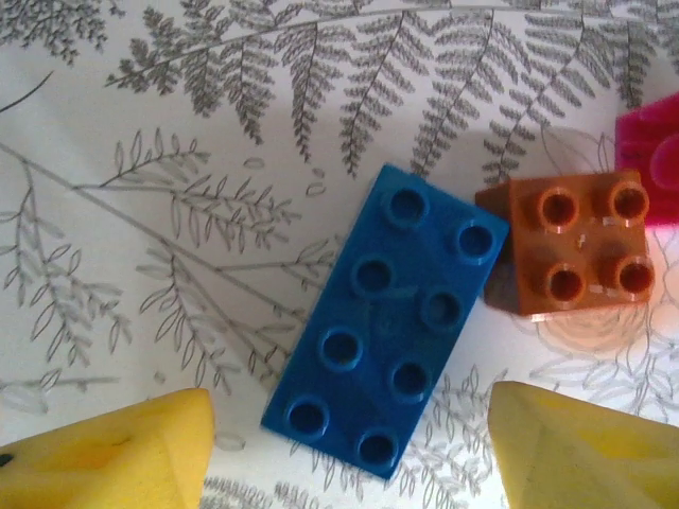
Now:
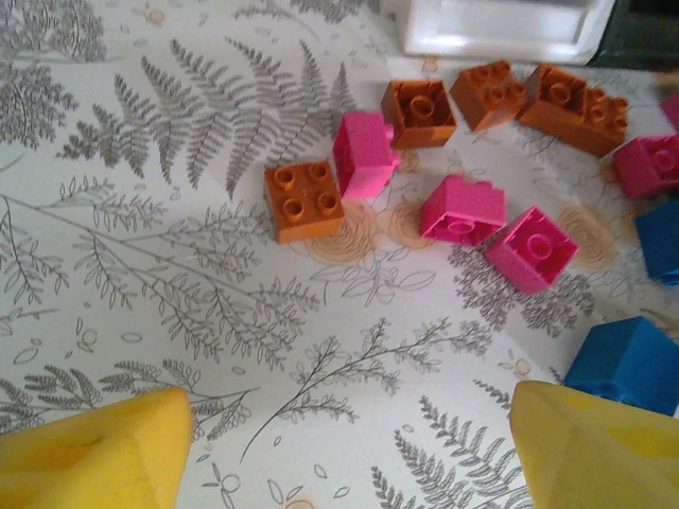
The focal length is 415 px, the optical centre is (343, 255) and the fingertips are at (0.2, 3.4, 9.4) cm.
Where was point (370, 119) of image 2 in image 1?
out of view
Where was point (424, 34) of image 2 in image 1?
out of view
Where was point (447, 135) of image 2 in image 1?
out of view
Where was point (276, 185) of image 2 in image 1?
[532, 219]
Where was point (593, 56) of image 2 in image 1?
out of view
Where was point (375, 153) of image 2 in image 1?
out of view
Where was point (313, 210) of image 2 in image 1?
[594, 282]
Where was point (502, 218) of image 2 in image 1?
out of view
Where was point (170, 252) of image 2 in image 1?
[298, 300]
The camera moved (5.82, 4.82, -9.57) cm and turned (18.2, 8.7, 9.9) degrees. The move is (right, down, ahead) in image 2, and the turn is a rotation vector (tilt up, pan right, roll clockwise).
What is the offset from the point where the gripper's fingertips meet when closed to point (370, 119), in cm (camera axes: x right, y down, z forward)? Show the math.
Same point in image 1: out of view, so can't triangulate
Depth ≈ 19.9 cm
Right of the camera = (x − centre x) × depth ÷ focal length = (370 − 343) × 19.9 ÷ 415 = 1.3 cm
Down from the camera = (y − centre y) × depth ÷ focal length = (119 − 255) × 19.9 ÷ 415 = -6.5 cm
From the fingertips = (right, down, depth) − fingertips = (1.3, -6.5, 19.9) − (0.2, 3.4, 9.4) = (1.1, -9.9, 10.5) cm
Would the fingertips close on that exact spot? no
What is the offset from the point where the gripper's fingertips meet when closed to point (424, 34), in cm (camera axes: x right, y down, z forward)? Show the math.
Same point in image 1: out of view, so can't triangulate
Depth ≈ 22.1 cm
Right of the camera ≈ 4.4 cm
Down from the camera ≈ -11.9 cm
From the fingertips = (right, down, depth) − fingertips = (4.4, -11.9, 22.1) − (0.2, 3.4, 9.4) = (4.2, -15.3, 12.7) cm
Would the fingertips close on that exact spot? no
